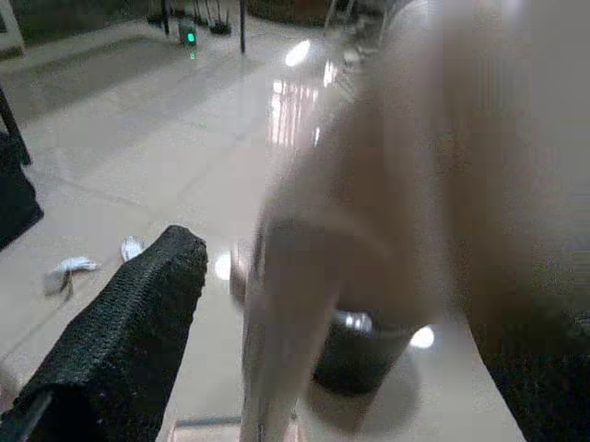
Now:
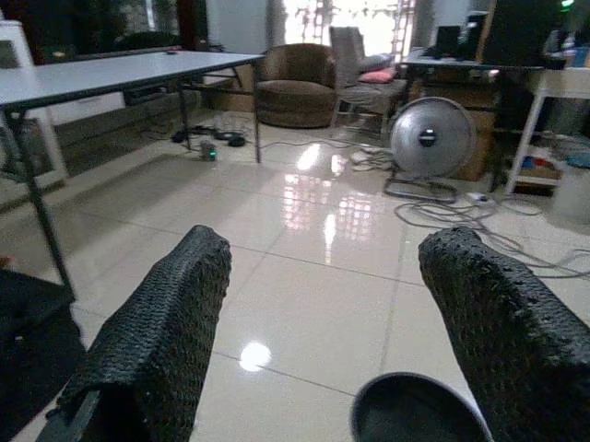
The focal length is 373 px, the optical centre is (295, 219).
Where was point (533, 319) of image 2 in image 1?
on the gripper
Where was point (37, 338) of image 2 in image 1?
out of view
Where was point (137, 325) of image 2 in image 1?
on the gripper
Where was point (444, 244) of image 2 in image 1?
on the gripper
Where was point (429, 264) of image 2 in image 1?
on the gripper
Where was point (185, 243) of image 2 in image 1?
on the gripper
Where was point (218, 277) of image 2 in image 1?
on the gripper
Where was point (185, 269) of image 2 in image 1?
on the gripper
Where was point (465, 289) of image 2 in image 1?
on the gripper
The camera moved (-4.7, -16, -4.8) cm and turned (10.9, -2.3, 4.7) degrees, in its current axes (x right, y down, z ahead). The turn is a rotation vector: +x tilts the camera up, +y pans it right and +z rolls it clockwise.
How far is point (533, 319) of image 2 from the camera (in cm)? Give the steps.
In image 1: it moves with the camera, so can't triangulate
Depth ≈ 6.2 cm
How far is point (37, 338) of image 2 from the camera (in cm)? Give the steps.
In image 1: out of view, so can't triangulate
Depth ≈ 92.7 cm
